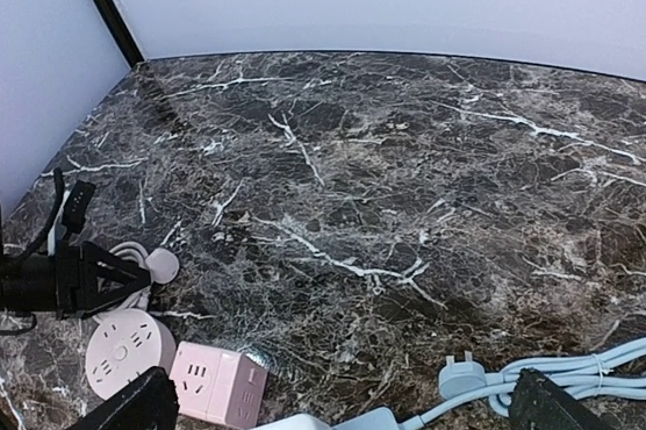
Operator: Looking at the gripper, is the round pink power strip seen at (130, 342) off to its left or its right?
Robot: left
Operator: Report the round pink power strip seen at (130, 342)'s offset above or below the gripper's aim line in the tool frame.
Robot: down: 0.186 m
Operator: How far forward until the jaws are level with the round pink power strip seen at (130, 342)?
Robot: about 0.177 m
